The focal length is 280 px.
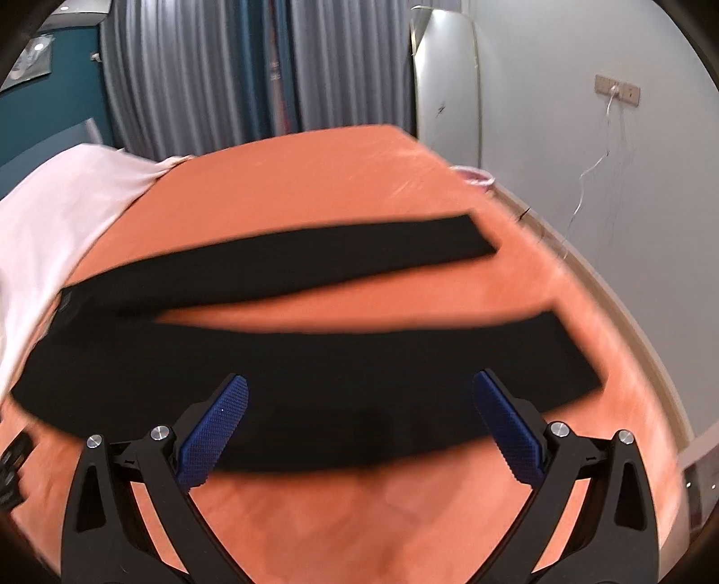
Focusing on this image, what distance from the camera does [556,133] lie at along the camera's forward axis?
946 millimetres

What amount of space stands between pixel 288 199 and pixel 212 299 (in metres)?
0.387

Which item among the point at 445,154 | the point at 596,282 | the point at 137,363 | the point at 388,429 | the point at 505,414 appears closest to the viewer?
the point at 505,414

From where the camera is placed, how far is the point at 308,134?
1265mm

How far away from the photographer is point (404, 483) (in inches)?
6.77

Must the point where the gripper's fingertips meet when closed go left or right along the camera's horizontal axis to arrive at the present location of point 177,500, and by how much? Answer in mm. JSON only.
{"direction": "left", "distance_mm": 45}

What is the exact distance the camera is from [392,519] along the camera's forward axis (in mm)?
151

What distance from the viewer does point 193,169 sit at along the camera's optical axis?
3.578 feet

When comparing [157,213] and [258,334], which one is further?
[157,213]

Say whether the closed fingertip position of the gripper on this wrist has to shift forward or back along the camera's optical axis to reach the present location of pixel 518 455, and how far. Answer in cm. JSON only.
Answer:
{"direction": "back", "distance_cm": 5.8}

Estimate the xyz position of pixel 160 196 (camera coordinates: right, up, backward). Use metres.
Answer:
(-0.824, 0.420, -0.863)

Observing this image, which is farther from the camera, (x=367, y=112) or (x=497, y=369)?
(x=367, y=112)

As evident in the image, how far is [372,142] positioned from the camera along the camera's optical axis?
1020 mm

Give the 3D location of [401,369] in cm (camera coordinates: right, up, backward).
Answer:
(3.6, -6.2, -24.1)

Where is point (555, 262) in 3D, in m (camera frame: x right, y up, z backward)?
(0.304, 0.057, -0.356)

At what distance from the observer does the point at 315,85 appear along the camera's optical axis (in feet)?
4.921

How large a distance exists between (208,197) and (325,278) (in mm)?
639

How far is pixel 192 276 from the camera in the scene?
358 millimetres

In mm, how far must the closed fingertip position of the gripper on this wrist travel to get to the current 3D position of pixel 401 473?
110

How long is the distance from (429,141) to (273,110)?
4.133 feet

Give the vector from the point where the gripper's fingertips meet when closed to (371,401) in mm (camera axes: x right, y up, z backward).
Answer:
(8, -48, -90)

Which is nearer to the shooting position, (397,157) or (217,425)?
(217,425)

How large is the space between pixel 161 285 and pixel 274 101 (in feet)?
6.010

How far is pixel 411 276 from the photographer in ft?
1.139

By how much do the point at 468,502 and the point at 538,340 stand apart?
0.580ft

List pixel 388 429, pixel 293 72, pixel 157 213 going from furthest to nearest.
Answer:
pixel 293 72 → pixel 157 213 → pixel 388 429

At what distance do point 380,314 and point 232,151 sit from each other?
4.592 feet
